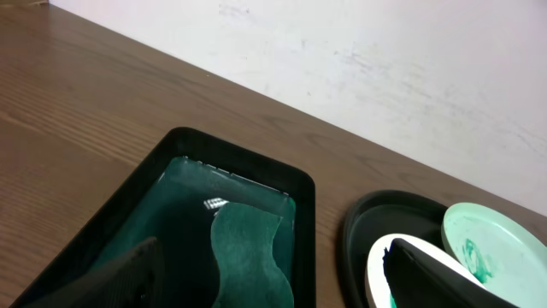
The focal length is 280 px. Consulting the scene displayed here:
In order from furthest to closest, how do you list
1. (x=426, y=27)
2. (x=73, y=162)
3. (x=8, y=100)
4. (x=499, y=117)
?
(x=499, y=117)
(x=426, y=27)
(x=8, y=100)
(x=73, y=162)

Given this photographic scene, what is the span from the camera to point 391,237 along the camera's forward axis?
0.35 metres

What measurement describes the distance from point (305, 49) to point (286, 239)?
0.40 m

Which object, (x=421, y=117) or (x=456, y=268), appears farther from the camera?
(x=421, y=117)

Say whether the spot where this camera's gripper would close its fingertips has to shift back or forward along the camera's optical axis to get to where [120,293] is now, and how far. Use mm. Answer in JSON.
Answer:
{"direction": "back", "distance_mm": 24}

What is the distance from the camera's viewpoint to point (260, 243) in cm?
26.1

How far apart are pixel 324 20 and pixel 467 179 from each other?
490mm

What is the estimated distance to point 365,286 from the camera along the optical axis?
0.30 meters

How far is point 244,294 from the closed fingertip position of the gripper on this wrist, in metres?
0.15

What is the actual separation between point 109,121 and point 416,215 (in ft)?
1.56

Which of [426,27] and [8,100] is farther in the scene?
[426,27]

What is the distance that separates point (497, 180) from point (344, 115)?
0.39 m

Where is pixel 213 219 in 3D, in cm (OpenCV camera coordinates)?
(-6.8, 7.0, 30.0)

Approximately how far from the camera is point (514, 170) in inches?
24.41

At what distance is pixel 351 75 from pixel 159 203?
1.474 ft

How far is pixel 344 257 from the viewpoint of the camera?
12.24 inches

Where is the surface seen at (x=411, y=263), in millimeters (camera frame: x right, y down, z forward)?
(39, 31, 79)

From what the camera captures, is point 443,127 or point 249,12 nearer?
point 249,12

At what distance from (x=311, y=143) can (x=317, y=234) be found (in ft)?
0.71

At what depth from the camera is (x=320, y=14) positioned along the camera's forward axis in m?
0.52

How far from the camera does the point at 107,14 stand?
1.914ft

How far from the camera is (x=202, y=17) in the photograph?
0.56 meters

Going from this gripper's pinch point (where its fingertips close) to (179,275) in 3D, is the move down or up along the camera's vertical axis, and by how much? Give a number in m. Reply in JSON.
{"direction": "down", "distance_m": 0.071}

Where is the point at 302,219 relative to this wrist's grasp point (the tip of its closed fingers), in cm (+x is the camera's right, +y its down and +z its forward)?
(3.3, 4.2, 23.1)

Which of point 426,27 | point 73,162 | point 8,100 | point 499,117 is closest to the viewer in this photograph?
point 73,162

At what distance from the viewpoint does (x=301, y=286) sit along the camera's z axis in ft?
0.85

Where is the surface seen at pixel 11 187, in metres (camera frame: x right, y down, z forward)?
(-0.238, 0.030, 0.248)
